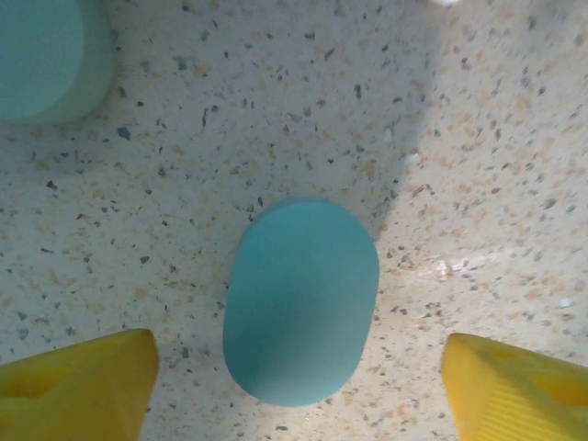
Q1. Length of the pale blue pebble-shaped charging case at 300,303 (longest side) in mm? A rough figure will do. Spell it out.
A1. Fifty-nine millimetres.

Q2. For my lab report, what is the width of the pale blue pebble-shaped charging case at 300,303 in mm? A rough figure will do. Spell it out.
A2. Forty millimetres.

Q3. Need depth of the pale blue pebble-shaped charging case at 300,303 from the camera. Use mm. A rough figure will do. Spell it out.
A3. Ninety-five millimetres.

